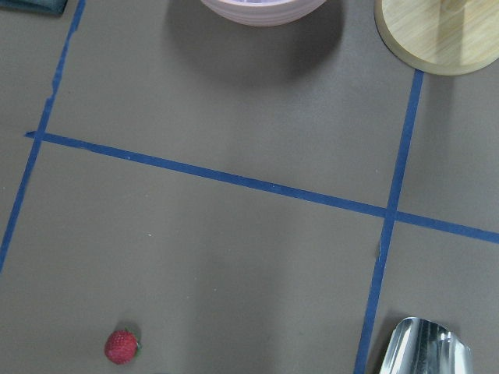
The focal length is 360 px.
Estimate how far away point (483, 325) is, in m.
0.348
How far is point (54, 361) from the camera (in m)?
0.380
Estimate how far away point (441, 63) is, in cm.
37.4
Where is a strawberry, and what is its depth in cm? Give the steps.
Pixel: (122, 346)
Edge pixels: (108, 338), (135, 355)
Apparent span = sqrt((135 - 108)^2 + (355 - 338)^2) = 32 px
Physical span: about 3.2 cm
Depth = focal length * physical span / apparent span = 360 * 3.2 / 32 = 36.0 cm
